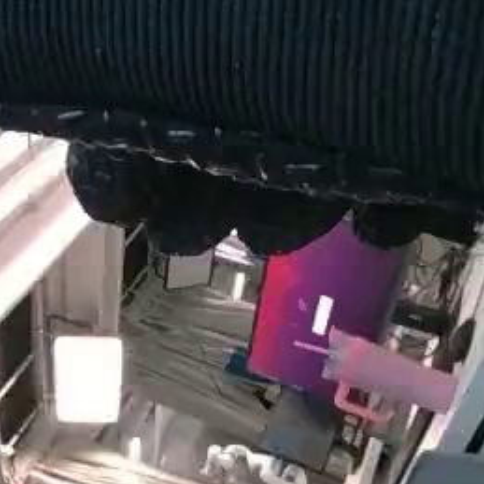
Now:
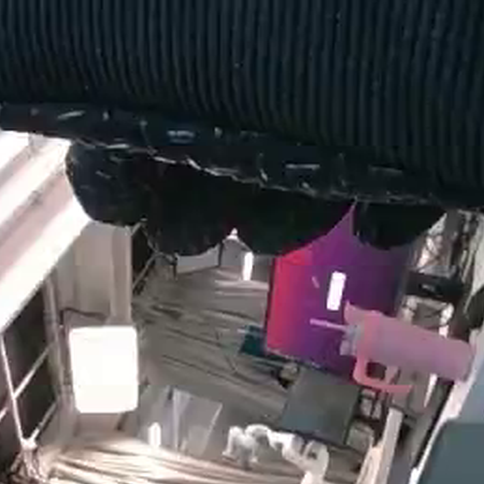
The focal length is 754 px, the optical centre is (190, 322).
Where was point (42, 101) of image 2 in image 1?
on the gripper
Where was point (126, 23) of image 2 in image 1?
moved
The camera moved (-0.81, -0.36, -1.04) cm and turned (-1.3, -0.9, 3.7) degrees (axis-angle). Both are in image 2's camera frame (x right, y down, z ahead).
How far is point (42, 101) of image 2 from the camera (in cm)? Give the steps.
Same point in image 1: it moves with the camera, so can't triangulate
Depth ≈ 8.0 cm
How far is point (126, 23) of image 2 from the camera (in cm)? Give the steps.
Same point in image 1: it moved, so can't triangulate
Depth ≈ 7.2 cm
